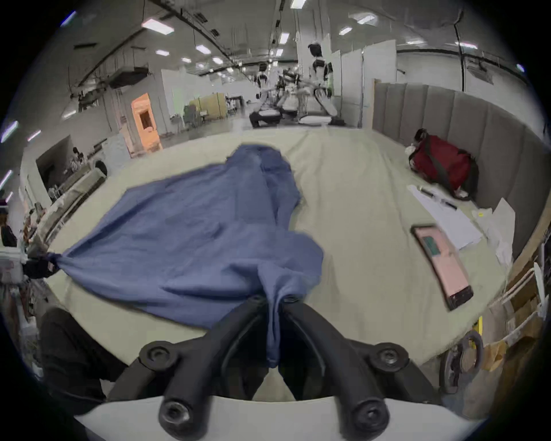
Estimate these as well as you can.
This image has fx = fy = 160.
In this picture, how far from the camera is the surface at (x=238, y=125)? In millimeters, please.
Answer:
4308 mm
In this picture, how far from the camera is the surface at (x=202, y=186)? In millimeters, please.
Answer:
373 mm
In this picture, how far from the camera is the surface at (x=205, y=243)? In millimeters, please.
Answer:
229 mm
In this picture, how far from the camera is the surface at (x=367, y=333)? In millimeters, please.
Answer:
134 mm
